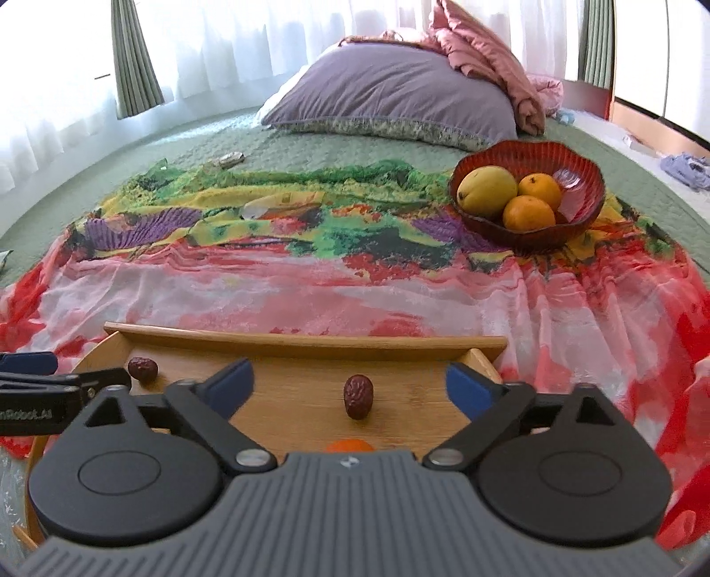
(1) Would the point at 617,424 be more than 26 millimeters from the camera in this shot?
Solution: Yes.
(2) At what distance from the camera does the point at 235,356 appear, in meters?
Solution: 0.255 meters.
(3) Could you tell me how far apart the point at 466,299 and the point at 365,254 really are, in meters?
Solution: 0.124 meters.
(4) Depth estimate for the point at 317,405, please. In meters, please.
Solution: 0.220 meters.
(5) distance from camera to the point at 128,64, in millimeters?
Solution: 995 millimeters.
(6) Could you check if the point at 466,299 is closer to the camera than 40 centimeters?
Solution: Yes.
